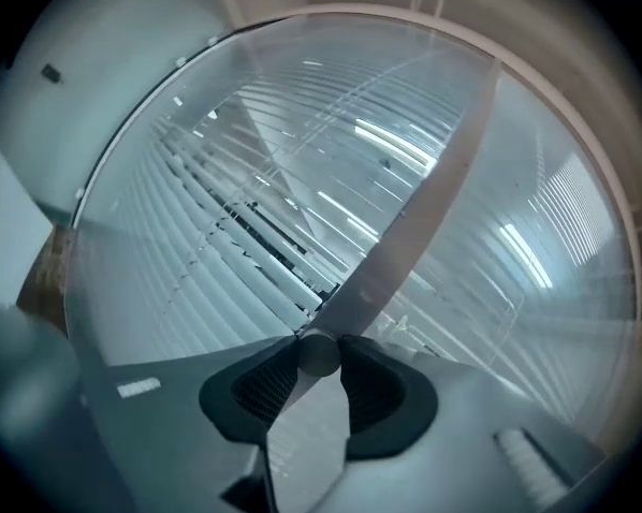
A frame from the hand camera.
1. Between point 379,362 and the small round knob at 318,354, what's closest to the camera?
point 379,362
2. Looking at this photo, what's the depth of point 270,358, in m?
0.073 m
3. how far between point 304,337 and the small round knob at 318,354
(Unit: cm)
1.6 cm
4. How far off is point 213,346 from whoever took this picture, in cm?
14.7 cm
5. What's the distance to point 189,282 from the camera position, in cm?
16.3 cm
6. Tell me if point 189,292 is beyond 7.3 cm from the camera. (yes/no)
yes
